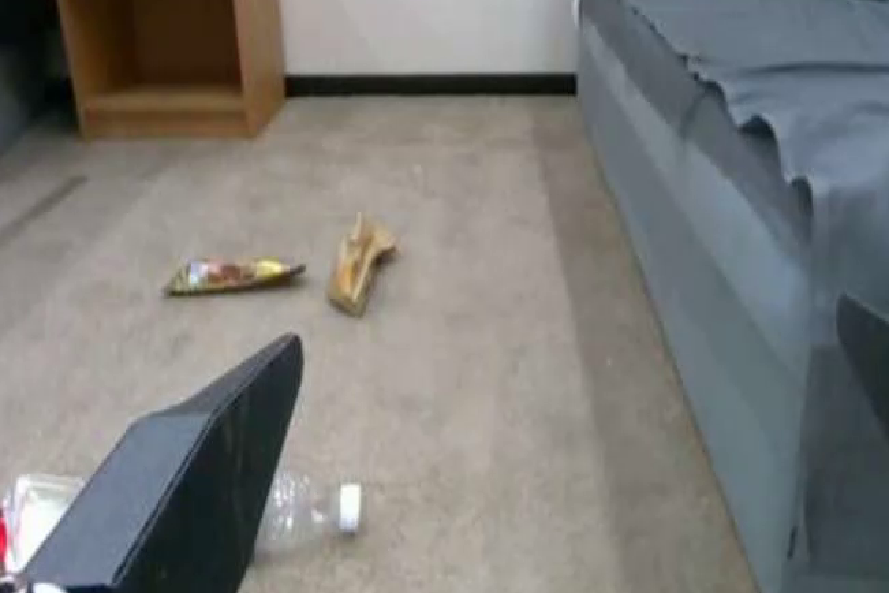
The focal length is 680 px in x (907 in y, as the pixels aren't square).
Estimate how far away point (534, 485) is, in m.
0.709
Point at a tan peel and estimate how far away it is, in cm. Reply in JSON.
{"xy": [359, 263], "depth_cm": 101.2}
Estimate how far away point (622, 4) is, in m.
1.068
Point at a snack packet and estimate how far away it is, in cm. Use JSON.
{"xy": [232, 276], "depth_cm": 103.3}
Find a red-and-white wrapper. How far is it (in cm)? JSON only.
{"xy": [27, 514], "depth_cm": 60.4}
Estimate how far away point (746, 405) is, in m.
0.576
